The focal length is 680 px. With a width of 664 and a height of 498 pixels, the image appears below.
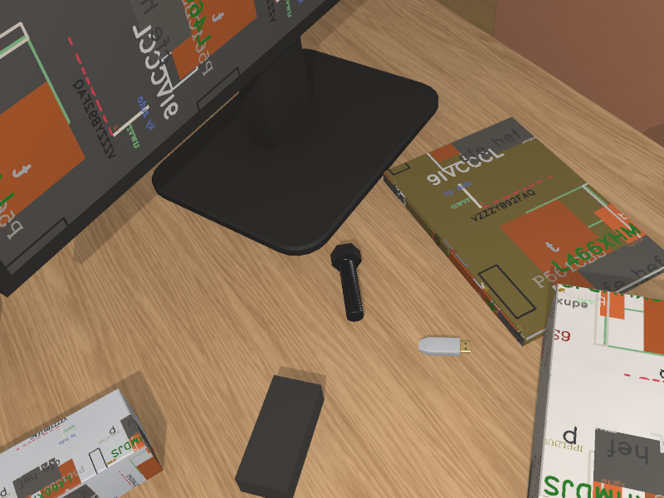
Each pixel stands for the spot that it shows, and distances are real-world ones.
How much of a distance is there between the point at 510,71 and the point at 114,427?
45.5 cm

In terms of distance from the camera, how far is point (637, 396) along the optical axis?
0.341m

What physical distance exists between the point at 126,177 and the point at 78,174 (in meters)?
0.038

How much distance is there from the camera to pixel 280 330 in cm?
46.1

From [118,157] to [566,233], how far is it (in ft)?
1.002

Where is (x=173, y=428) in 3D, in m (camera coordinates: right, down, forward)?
(-0.098, 0.112, 0.421)

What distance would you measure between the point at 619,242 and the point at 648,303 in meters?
0.103

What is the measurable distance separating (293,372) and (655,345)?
0.701 ft

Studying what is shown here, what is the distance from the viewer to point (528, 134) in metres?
0.549

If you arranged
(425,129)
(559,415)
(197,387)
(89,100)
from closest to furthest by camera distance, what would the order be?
(559,415)
(89,100)
(197,387)
(425,129)

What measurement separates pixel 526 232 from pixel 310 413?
204 mm

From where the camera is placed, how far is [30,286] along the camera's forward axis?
0.508 meters

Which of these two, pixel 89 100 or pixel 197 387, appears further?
pixel 197 387

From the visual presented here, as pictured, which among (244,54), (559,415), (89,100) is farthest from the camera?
(244,54)

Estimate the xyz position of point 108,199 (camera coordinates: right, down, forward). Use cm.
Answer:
(-13.6, -3.0, 41.4)

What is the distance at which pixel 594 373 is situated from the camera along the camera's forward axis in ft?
1.152

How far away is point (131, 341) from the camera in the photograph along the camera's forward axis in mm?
467

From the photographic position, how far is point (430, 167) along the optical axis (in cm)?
53.5

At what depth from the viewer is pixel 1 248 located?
36.1 centimetres

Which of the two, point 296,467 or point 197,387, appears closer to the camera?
point 296,467

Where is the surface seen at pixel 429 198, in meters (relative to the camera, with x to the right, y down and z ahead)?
(0.074, -0.038, 0.513)

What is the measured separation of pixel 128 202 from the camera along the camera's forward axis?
21.95 inches

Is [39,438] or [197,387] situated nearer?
[39,438]
